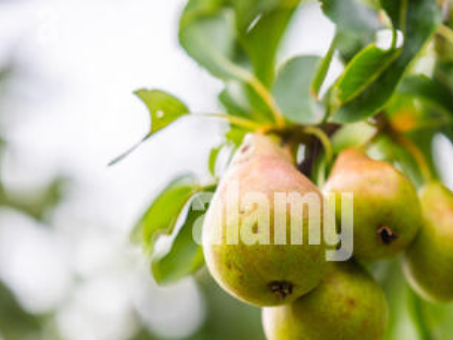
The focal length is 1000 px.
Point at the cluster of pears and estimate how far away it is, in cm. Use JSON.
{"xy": [328, 290], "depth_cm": 47.3}
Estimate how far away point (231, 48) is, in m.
0.577
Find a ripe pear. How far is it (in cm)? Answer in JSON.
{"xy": [260, 227], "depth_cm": 43.6}
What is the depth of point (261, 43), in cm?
65.4
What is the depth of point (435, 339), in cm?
63.9
